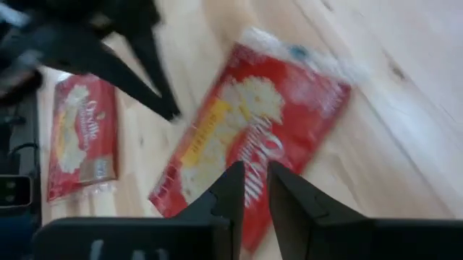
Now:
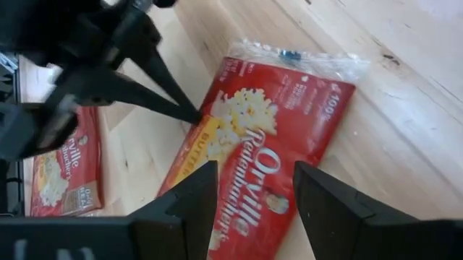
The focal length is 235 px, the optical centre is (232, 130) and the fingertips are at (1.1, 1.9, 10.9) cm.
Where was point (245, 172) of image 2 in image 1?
[251, 154]
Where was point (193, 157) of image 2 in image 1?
[202, 136]
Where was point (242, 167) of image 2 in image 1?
[249, 150]
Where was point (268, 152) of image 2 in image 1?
[273, 138]
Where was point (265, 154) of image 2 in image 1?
[270, 140]
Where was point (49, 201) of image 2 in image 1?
[67, 168]
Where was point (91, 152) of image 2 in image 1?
[108, 127]
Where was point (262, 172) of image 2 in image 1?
[266, 156]
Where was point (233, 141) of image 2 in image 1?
[241, 125]
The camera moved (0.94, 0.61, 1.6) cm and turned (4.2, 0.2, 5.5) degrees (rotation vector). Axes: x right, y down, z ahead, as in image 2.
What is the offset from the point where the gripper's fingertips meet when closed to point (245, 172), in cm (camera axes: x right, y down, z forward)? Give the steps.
Same point in image 1: (251, 154)
Lens distortion: small
Without the rotation = (251, 154) rotated by (-4.2, -0.2, -5.5) degrees = (253, 170)
Shift in x = 253 − 245 = 8 px, too small to triangulate
Estimated depth ≈ 15.6 cm
Right of the camera = (x − centre x) × depth ÷ focal length = (245 − 232) × 15.6 ÷ 235 = 0.9 cm
Down from the camera = (y − centre y) × depth ÷ focal length = (172 − 130) × 15.6 ÷ 235 = 2.8 cm
Offset = (right, down, depth) − fingertips = (0.9, 2.8, 15.6) − (1.1, 1.9, 10.9) = (-0.2, 0.9, 4.7) cm
Between the fingers? no
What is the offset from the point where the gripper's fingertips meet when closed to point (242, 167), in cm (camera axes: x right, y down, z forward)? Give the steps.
Same point in image 1: (249, 150)
Lens distortion: small, but the shift is too small to rely on once the turn is undone
Estimated depth ≈ 15.8 cm
Right of the camera = (x − centre x) × depth ÷ focal length = (242 − 232) × 15.8 ÷ 235 = 0.7 cm
Down from the camera = (y − centre y) × depth ÷ focal length = (167 − 130) × 15.8 ÷ 235 = 2.5 cm
Offset = (right, down, depth) − fingertips = (0.7, 2.5, 15.8) − (1.1, 1.9, 10.9) = (-0.4, 0.6, 4.9) cm
Between the fingers? no
